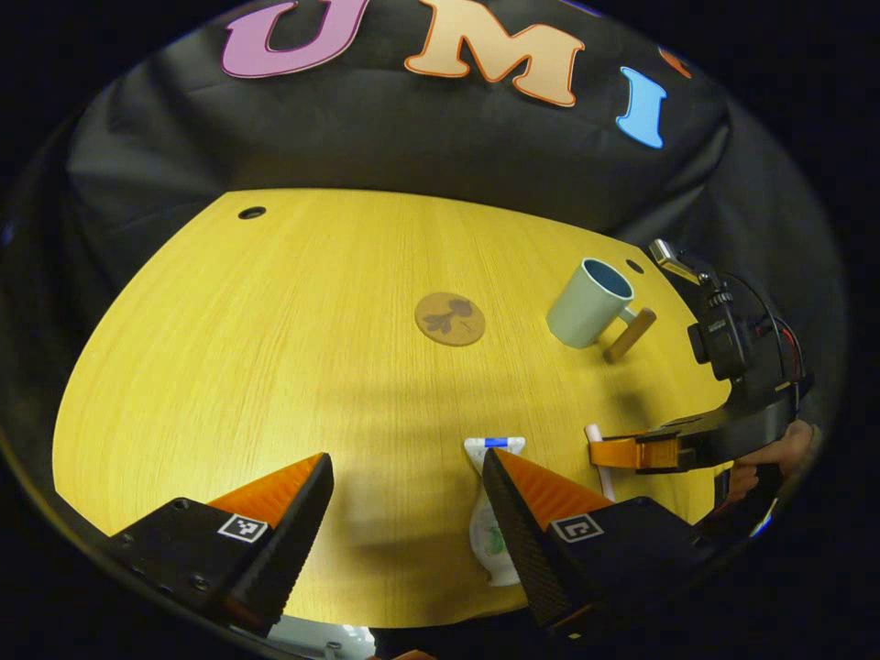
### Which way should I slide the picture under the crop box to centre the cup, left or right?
left

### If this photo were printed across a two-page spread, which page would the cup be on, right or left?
right

